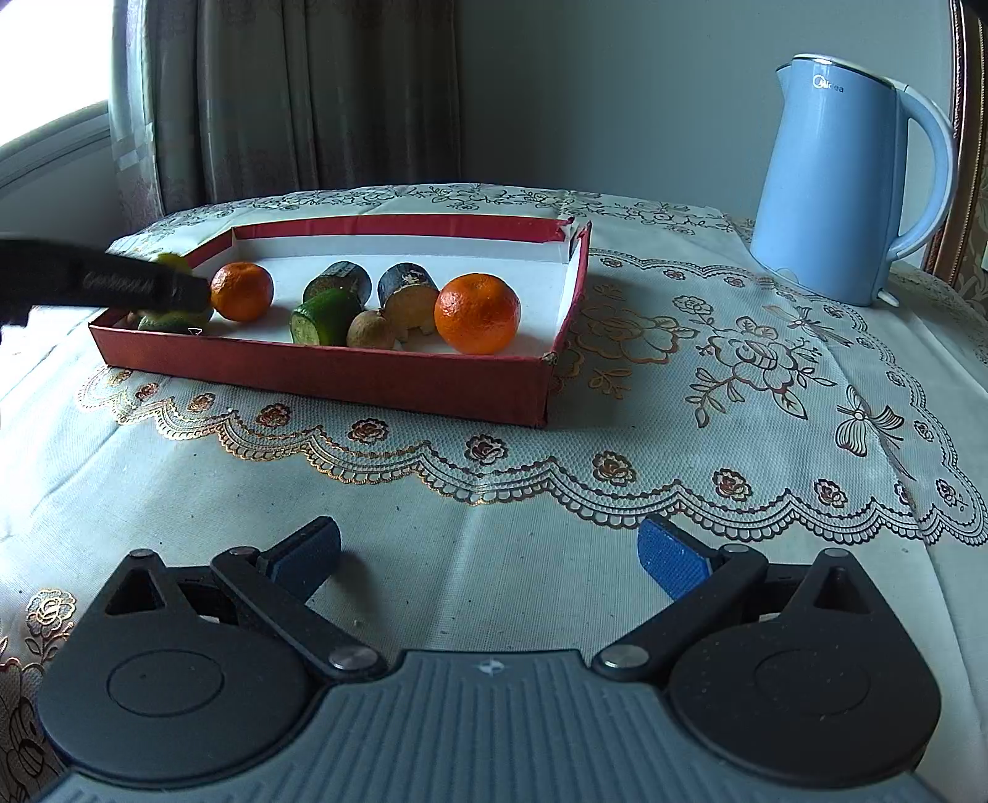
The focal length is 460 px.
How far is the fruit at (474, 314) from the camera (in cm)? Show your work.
Actual size ≈ 4.3 cm
Opposite edges: (434, 314), (520, 314)
Size in pixels = 520 − 434 = 86 px
Depth = focal length × actual size ÷ size in pixels = 460 × 4.3 ÷ 86 = 23.0 cm
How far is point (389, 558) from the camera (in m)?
0.15
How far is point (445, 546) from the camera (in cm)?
15.3
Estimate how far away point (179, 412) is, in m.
0.21
